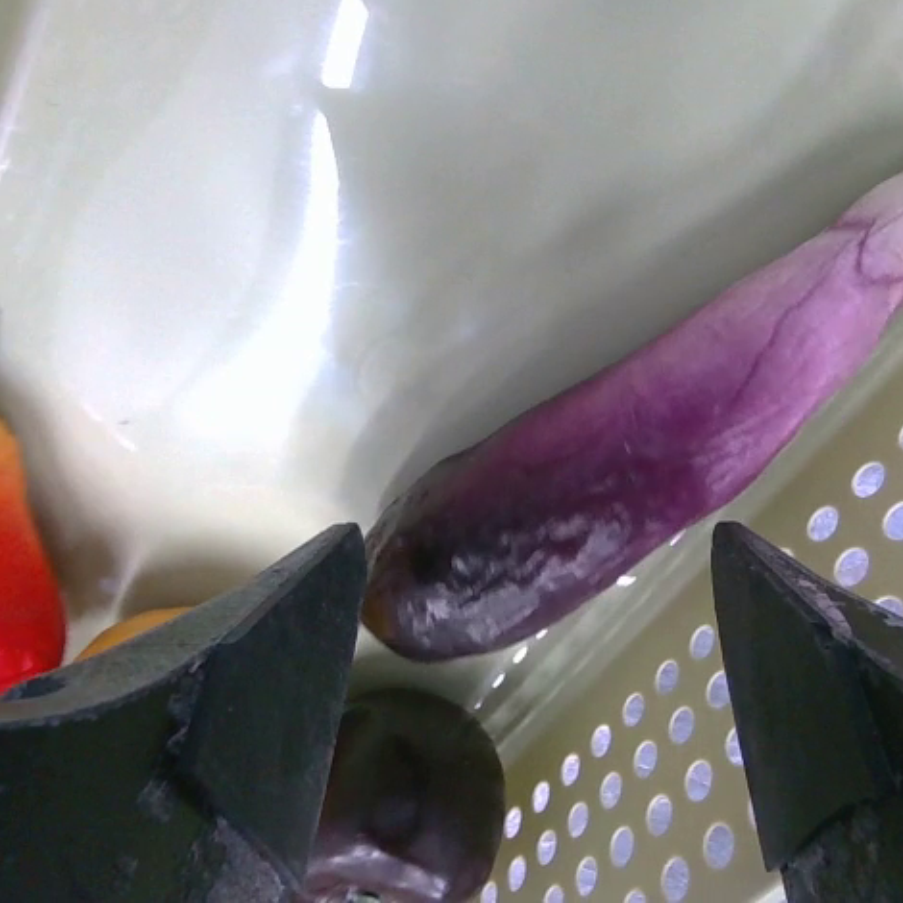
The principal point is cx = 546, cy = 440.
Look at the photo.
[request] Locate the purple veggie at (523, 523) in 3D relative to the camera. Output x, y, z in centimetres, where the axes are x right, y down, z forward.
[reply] (-0.5, 1.7, 15.4)
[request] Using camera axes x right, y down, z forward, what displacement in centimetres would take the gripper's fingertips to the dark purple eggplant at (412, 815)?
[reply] (-3.1, 7.3, 3.5)
